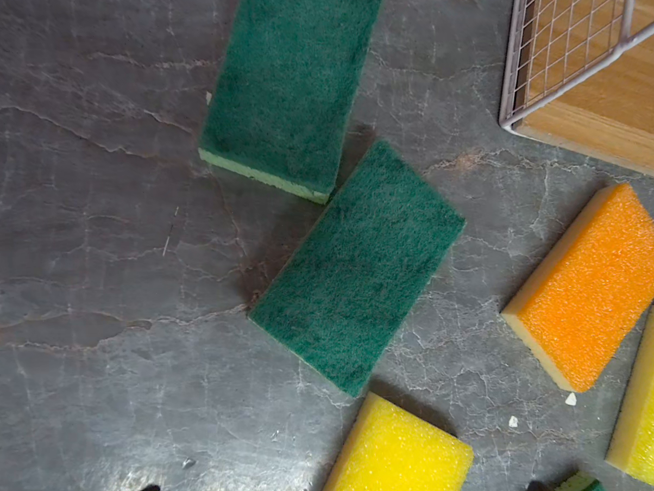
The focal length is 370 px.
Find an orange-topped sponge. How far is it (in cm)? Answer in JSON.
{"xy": [572, 312], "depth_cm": 23.0}
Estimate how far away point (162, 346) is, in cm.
19.2
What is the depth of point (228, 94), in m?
0.18
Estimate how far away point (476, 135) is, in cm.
23.6
